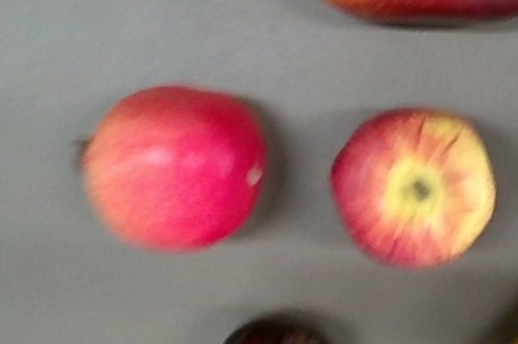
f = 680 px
Question: From this vantage point, how far off is the apple at (411, 172) (inches)?
Answer: 10.8 inches

Question: For the apple at (411, 172), is its width over 2 inches?
Answer: yes

